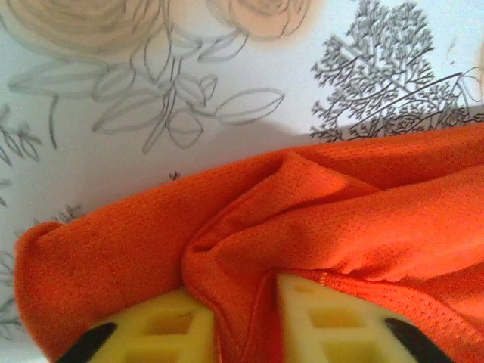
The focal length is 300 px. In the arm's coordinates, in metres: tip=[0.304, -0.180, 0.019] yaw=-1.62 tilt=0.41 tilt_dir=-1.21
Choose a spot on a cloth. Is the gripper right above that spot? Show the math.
Cloth: pixel (375, 219)
Spot straight below the gripper: (250, 289)
Error right in the image ≈ 0.031 m
Error up in the image ≈ 0.027 m
Image right, in the arm's axes = (cos(yaw), sin(yaw)) = (cos(-1.62), sin(-1.62)) = (-0.049, -0.999)
Image up, in the arm's axes = (-sin(yaw), cos(yaw)) = (0.999, -0.049)
Move = error right × image right + error up × image up = 0.031 × (-0.049, -0.999) + 0.027 × (0.999, -0.049) = (0.025, -0.032) m
Target = tip + move = (0.304, -0.180) + (0.025, -0.032) = (0.329, -0.212) m
Length of the move = √(0.025² + (-0.032)²) = 0.041 m
Lined up (within 0.02 m)? 0.041 ≥ 0.02, so no
